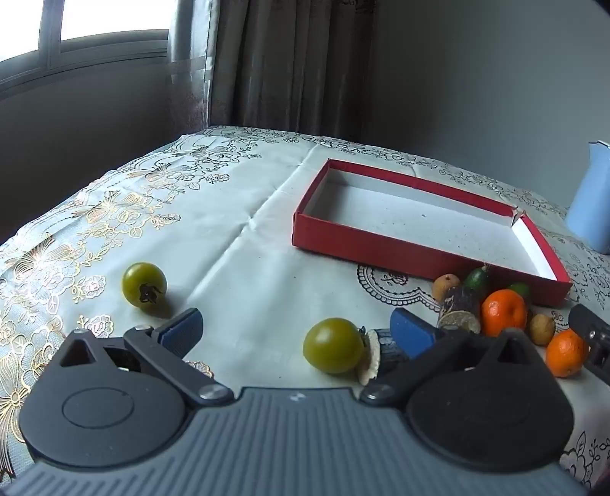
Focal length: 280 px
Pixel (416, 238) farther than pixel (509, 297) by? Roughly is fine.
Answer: 12cm.
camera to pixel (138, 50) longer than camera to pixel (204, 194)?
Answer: Yes.
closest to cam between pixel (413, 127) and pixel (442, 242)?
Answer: Pixel (442, 242).
